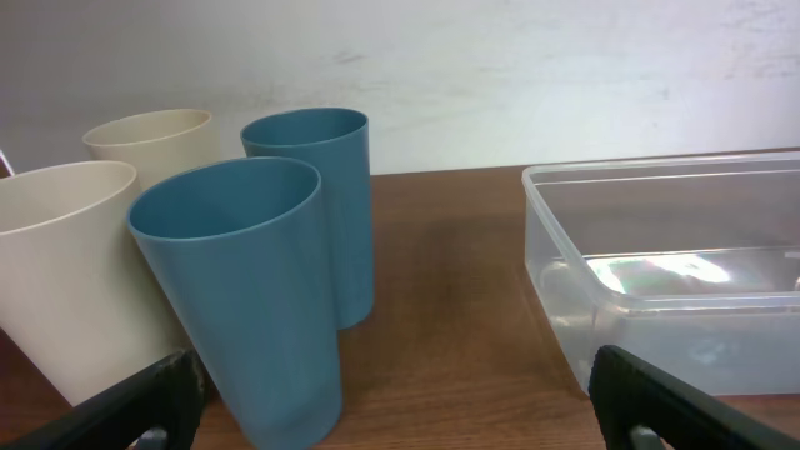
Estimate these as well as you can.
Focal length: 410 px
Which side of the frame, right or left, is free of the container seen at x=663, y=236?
Left
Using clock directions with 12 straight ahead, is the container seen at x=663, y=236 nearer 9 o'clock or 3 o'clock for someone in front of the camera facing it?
9 o'clock
